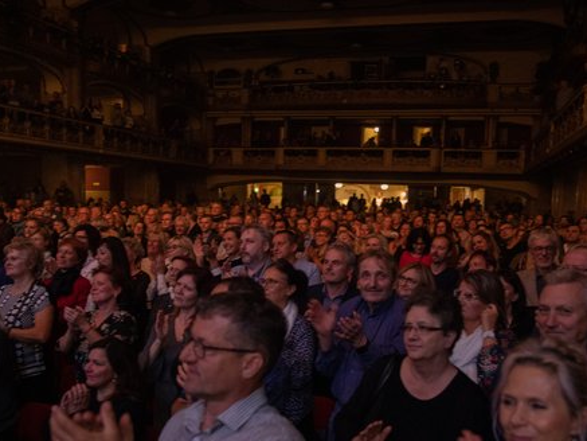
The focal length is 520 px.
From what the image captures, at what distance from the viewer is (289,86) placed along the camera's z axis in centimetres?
2493

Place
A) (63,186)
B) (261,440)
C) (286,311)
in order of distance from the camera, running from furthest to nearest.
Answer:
(63,186) → (286,311) → (261,440)

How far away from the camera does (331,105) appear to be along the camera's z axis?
24195 mm

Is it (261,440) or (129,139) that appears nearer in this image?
(261,440)

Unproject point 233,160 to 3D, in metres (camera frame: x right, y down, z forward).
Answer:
(-2.88, -2.85, 24.67)

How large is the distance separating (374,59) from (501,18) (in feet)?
22.4

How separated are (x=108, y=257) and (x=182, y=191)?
21.9m

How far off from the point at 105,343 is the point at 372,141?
21.8 meters

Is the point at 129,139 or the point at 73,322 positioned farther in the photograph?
the point at 129,139

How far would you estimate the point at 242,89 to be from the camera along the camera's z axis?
84.5ft

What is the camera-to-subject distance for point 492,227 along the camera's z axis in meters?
11.3

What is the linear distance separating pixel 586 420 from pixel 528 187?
2242cm

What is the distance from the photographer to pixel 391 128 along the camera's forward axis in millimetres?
24544

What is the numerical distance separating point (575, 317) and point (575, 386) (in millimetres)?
856

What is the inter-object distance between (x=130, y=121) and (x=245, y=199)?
7.93 m

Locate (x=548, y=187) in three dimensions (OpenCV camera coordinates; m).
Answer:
(10.91, -1.41, 21.92)

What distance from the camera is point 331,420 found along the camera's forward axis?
110 inches

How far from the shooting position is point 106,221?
8.97 metres

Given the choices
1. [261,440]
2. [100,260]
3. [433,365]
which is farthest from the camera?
[100,260]

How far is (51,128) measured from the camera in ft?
50.1

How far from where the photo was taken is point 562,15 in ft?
66.2

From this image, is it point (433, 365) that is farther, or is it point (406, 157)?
point (406, 157)

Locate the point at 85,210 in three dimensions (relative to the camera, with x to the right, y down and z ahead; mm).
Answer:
(-3782, -184, 9446)
